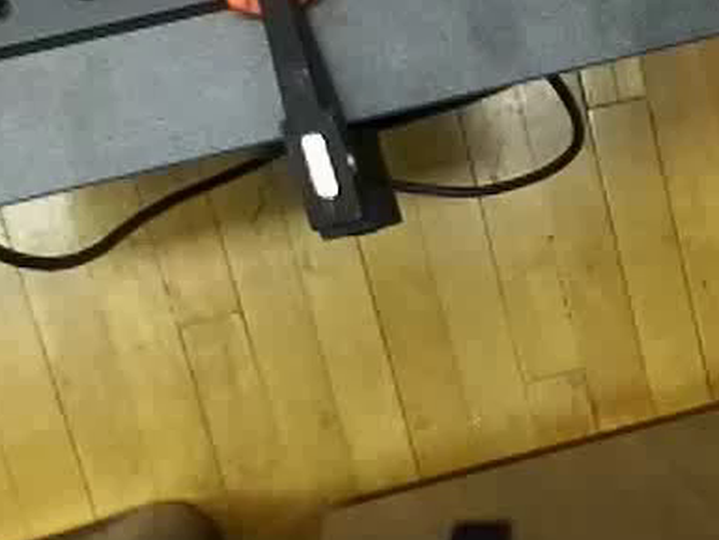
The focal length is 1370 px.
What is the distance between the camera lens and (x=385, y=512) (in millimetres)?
1128

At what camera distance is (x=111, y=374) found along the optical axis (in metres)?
1.244

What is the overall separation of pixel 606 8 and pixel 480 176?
77.7cm

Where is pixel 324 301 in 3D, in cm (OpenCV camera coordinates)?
(-2.9, 2.9, 123.2)

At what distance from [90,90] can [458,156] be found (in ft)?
2.598

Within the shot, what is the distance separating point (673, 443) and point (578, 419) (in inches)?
5.76

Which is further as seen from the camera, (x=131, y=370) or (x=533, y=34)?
(x=131, y=370)

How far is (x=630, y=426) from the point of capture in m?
1.232

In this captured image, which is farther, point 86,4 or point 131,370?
point 131,370

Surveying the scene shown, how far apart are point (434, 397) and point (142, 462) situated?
10.17 inches

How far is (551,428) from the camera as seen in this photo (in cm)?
122.5

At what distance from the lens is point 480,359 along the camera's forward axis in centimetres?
122.7

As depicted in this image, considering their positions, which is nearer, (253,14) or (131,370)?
(253,14)

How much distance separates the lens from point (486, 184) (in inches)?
47.84

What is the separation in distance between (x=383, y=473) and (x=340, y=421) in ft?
0.197

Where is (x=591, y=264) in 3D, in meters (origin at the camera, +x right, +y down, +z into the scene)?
(0.206, -0.006, 1.222)

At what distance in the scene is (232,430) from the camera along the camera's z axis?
1.238 m

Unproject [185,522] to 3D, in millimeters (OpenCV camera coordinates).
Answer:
(-145, 216, 1197)

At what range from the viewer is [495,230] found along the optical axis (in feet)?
4.018

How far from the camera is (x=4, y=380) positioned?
1.249 meters

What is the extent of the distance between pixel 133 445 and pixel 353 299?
0.752ft
